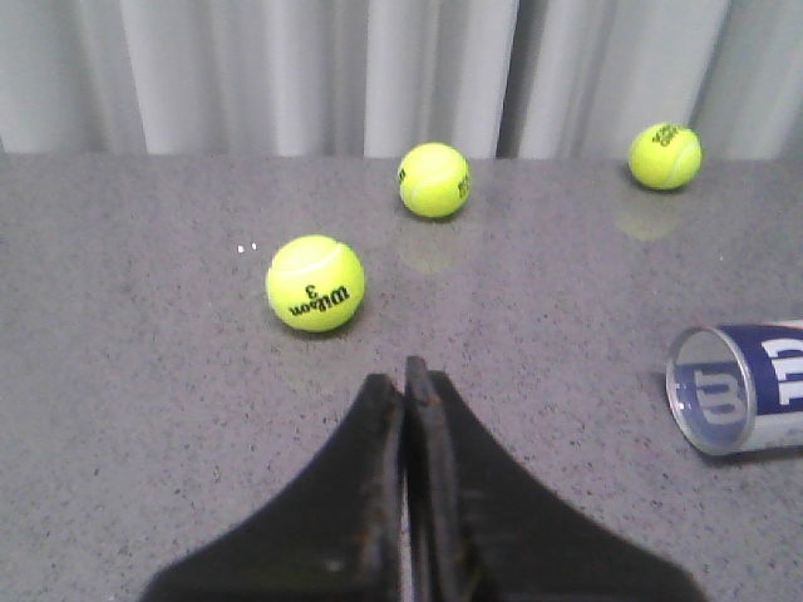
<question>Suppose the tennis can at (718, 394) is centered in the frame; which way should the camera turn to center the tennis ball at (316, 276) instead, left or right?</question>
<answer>left</answer>
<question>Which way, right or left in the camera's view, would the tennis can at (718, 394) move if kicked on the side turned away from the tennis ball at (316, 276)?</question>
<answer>left</answer>
